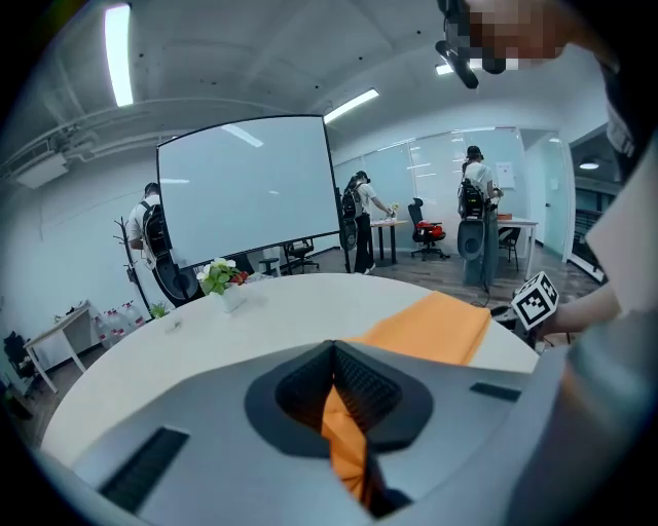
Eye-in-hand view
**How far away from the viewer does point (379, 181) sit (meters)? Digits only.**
3.136

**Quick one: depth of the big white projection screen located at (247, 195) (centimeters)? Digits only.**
85.5

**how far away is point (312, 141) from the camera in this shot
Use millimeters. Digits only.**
894

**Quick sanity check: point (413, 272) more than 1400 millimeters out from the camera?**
yes

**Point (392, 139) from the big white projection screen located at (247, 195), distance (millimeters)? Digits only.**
3392

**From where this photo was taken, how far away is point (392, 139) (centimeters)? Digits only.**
261.1

